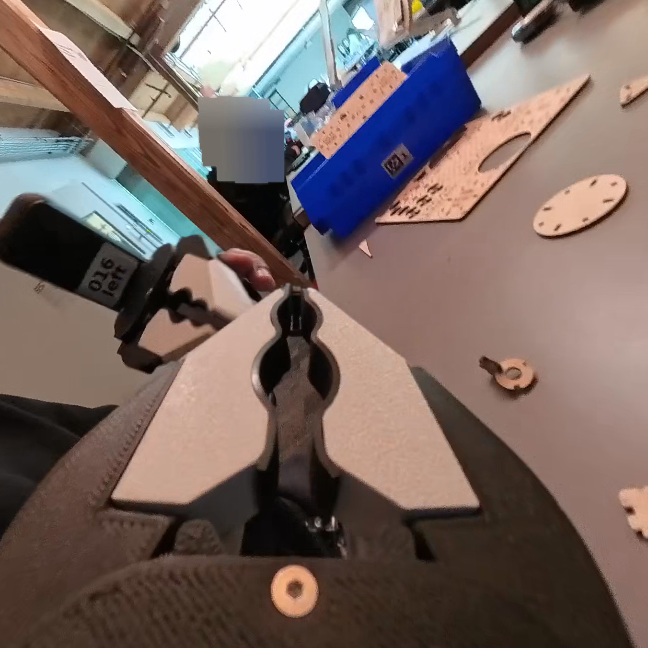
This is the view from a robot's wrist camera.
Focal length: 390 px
Question: Report the depth value at the spot at x=470, y=133.
Answer: That's 0.512 metres.

Question: Determine whether the spot at x=152, y=429 or the spot at x=490, y=251 is closer to the camera.
Answer: The spot at x=152, y=429, I think.

Question: Measured from the camera, is the spot at x=237, y=453 farther than the spot at x=555, y=203?
Answer: No.

Question: how far away is the spot at x=443, y=469 from the camera in this shot
Answer: Depth: 0.071 metres.

